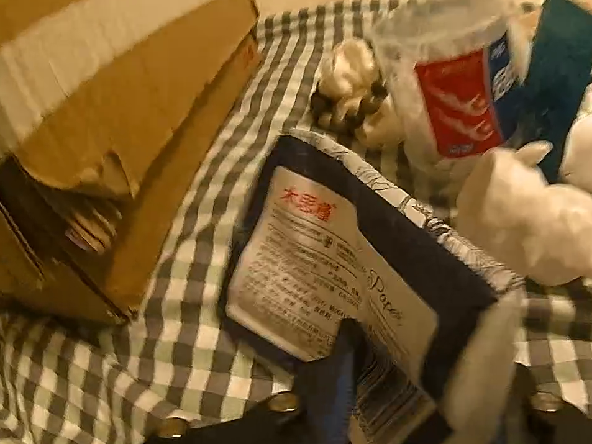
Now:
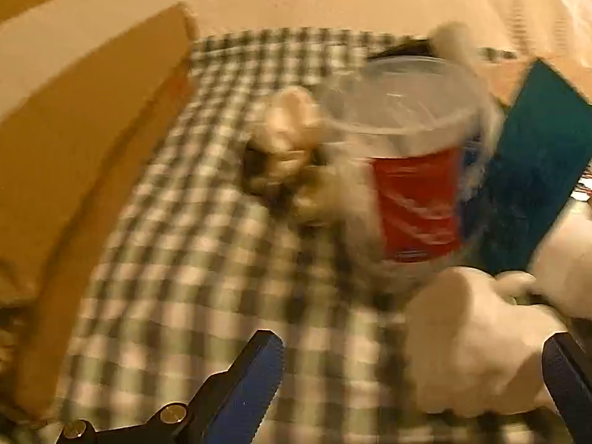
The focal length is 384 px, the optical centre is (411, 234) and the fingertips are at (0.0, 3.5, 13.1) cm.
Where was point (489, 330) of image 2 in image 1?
[511, 189]
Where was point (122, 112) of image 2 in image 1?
[202, 68]
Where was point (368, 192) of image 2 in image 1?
[417, 97]
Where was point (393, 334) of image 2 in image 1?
[449, 223]
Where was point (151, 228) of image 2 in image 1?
[234, 160]
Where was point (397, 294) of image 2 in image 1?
[452, 192]
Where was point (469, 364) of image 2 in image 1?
[496, 219]
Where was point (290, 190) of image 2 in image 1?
[356, 123]
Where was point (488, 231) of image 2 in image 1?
[527, 135]
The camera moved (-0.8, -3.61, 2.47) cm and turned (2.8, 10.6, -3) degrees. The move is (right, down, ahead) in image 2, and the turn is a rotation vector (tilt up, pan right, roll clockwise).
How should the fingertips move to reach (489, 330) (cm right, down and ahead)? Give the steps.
Match in image 1: (511, 189)
Lens distortion: small
Without the rotation = (511, 189) rotated by (-2.8, -10.6, 3) degrees = (439, 212)
Parallax in y = 212 - 330 = -118 px
Pixels from centre = 212 - 234 = -22 px
Depth = (focal length * move down - pixels from centre * move ahead) / parallax = (384 * (-3.61) - (-22) * 2.47) / (-118) = (-1386.24 - (-54.34)) / (-118) = -1331.9 / (-118) = 11.3 cm
Right of the camera ≈ 2.4 cm
Down from the camera ≈ 3.0 cm
From the fingertips = (right, down, depth) - fingertips = (2.4, 3.0, 11.3) - (0.0, 3.5, 13.1) = (2.4, -0.5, -1.8) cm
Between the fingers? maybe
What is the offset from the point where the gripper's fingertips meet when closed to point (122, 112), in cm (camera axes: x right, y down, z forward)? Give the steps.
Match in image 1: (202, 68)
Lens distortion: too large to triangulate
Depth by eye ≈ 14.2 cm
Right of the camera ≈ -14.3 cm
Down from the camera ≈ -6.1 cm
From the fingertips = (right, down, depth) - fingertips = (-14.3, -6.1, 14.2) - (0.0, 3.5, 13.1) = (-14.3, -9.6, 1.1) cm
Between the fingers? no
